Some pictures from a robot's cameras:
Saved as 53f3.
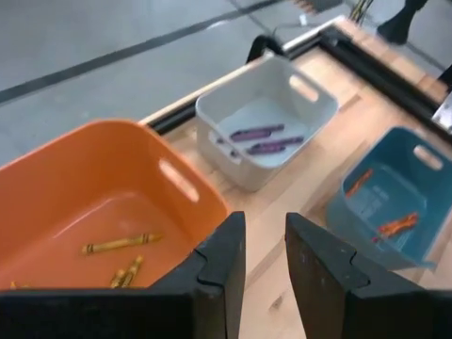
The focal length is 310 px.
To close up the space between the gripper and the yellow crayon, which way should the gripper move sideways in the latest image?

Left.

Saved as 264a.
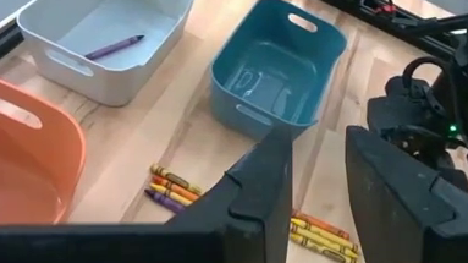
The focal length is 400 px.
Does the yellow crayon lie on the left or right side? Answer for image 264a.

Right.

